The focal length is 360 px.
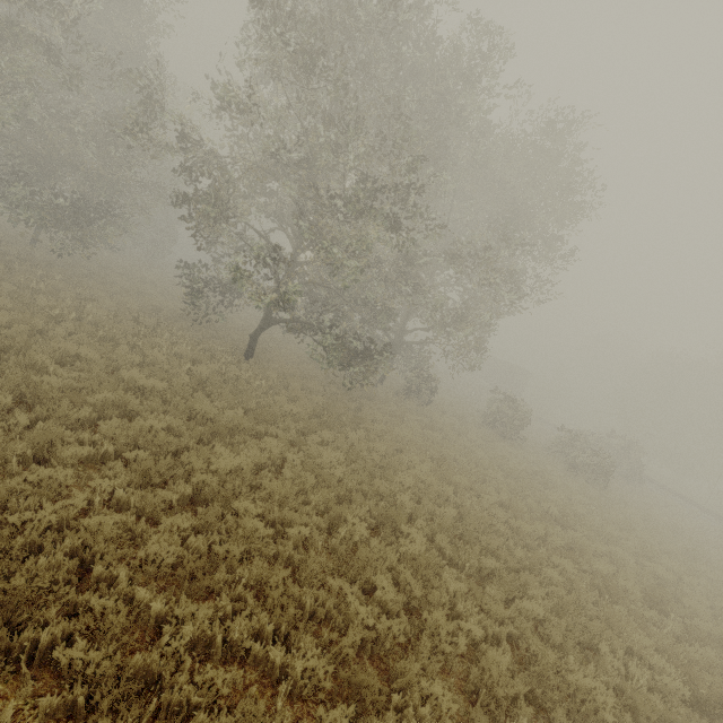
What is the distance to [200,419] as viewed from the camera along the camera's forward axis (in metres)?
9.77

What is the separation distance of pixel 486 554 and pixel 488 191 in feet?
61.8

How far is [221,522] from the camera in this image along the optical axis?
20.5 feet

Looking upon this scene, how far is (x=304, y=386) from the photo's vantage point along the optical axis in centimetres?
1677

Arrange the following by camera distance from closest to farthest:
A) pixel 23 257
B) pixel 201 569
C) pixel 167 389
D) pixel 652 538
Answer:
1. pixel 201 569
2. pixel 167 389
3. pixel 652 538
4. pixel 23 257

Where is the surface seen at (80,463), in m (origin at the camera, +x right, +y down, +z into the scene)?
(-5.24, 1.91, 6.75)

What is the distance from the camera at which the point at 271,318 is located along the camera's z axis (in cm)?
1695

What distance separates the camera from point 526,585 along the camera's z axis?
826 cm

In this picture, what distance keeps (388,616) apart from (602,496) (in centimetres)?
1865

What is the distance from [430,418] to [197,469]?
1614 centimetres

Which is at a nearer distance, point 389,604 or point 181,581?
point 181,581

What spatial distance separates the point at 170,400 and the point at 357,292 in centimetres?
995

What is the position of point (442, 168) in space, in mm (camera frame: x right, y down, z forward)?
(3456, -8242, 15469)

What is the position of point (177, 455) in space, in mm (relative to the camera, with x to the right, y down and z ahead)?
(-4098, 2106, 8070)

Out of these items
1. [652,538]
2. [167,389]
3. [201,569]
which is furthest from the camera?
[652,538]

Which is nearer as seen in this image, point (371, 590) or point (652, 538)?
point (371, 590)

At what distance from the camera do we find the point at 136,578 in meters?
4.82

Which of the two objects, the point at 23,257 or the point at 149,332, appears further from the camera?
the point at 23,257

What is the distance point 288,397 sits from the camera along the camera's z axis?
48.4 feet
